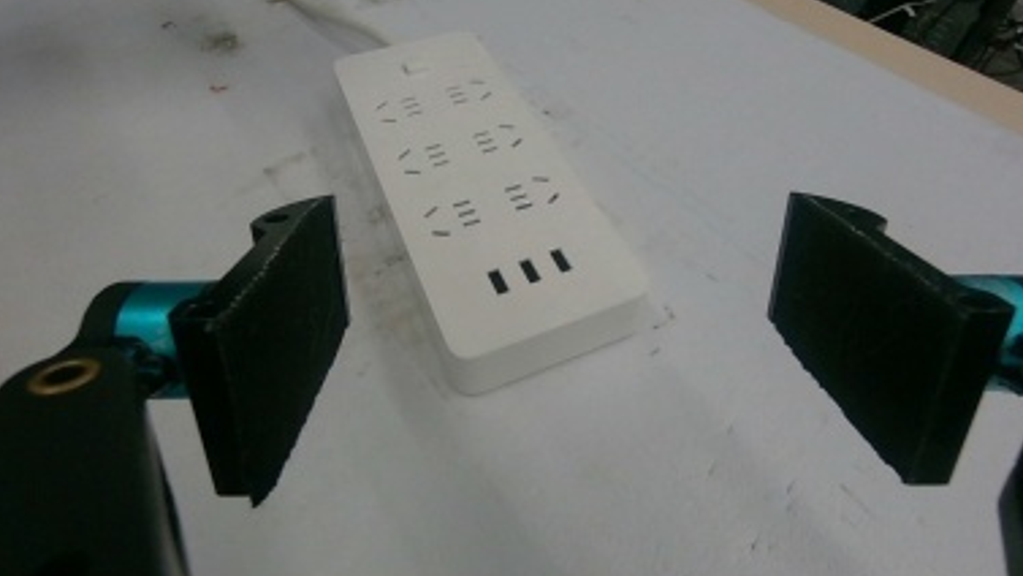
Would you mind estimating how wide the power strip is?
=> 3.3 in.
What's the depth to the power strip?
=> 9.4 in.
